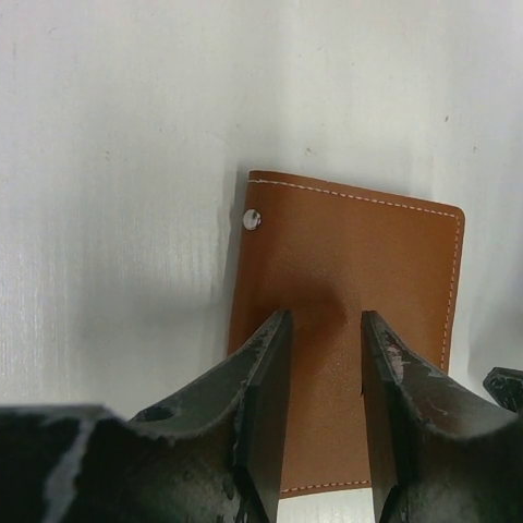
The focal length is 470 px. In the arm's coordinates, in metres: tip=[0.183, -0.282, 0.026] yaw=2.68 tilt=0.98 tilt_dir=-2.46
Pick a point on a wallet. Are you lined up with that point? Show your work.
Wallet: at (351, 250)
Going straight down, the gripper lands at: (316, 319)
Gap right in the picture ≈ 0.012 m
Gap up in the picture ≈ 0.023 m
Picture right, in the arm's axes = (cos(yaw), sin(yaw)) = (cos(2.68), sin(2.68)) = (-0.895, 0.445)
Picture up, in the arm's axes = (-sin(yaw), cos(yaw)) = (-0.445, -0.895)
Move = gap right * picture right + gap up * picture up = 0.012 * (-0.895, 0.445) + 0.023 * (-0.445, -0.895) = (-0.021, -0.015) m
New position = tip + move = (0.183, -0.282) + (-0.021, -0.015) = (0.162, -0.297) m
Length of the move = sqrt((-0.021)^2 + (-0.015)^2) = 0.026 m
Lined up (within 0.02 m)? 0.026 >= 0.02, so no
